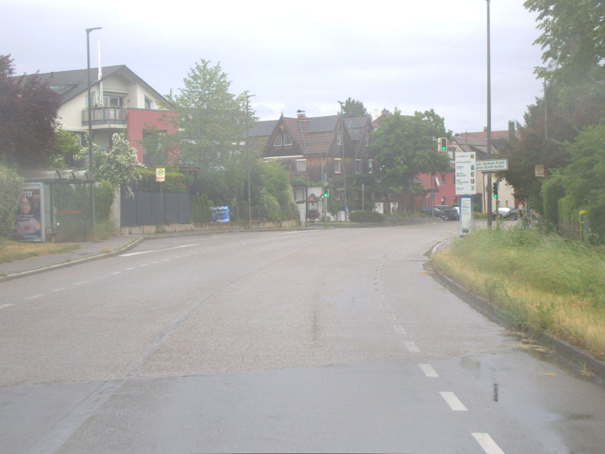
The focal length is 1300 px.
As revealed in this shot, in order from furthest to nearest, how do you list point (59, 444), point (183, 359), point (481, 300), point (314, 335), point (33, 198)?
point (33, 198) > point (481, 300) > point (314, 335) > point (183, 359) > point (59, 444)

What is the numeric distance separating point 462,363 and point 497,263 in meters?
12.7

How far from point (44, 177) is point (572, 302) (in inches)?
1204

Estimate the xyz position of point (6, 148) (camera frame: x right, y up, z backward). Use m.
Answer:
(-10.24, 2.71, -44.81)

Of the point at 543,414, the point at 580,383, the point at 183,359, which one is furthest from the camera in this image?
the point at 183,359

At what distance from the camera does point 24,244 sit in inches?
1492

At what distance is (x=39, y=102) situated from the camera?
4656cm

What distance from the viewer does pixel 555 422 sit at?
9.37 meters

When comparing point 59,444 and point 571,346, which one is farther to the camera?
point 571,346

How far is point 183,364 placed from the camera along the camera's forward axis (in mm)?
12642

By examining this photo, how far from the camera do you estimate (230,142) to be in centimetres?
7978

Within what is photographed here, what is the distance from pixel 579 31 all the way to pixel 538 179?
3831 centimetres

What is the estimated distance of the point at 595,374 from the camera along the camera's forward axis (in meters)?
12.1

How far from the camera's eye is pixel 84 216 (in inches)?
2022

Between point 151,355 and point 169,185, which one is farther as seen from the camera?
point 169,185

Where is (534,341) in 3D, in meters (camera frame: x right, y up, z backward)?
(2.70, -1.32, -15.05)

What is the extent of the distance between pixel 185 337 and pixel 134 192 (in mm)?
45388

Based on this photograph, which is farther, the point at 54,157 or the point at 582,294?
the point at 54,157

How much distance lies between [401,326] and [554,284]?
3.71 meters

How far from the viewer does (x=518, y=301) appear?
17.8 metres

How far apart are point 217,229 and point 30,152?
74.0 feet

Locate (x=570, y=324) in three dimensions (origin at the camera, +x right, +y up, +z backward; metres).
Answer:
(2.91, -1.05, -14.07)

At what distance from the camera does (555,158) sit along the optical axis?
63.8m
